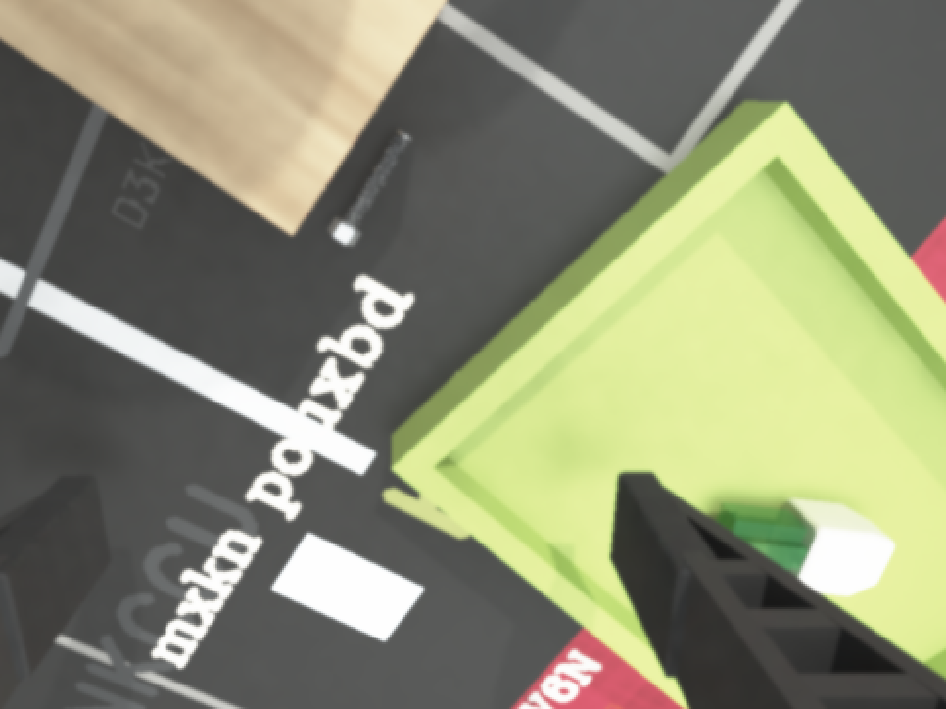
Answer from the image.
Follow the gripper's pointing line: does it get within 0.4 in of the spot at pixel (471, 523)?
No.
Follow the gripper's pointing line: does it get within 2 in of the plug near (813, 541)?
No.
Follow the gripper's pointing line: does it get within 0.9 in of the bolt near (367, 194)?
No.
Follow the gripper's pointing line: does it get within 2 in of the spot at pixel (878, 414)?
No.
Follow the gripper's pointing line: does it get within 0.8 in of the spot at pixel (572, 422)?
No.
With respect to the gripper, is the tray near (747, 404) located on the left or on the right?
Right.
